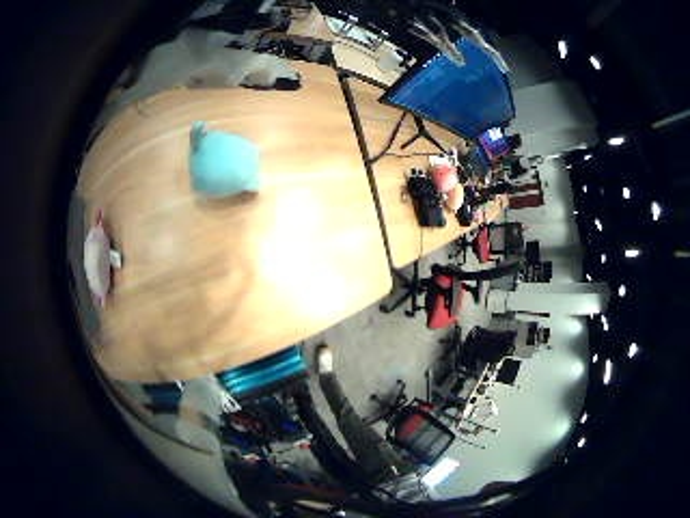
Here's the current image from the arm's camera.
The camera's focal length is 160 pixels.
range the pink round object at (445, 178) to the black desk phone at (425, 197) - 16.4cm
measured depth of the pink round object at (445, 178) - 59.6cm
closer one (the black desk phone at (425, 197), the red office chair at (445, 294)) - the black desk phone
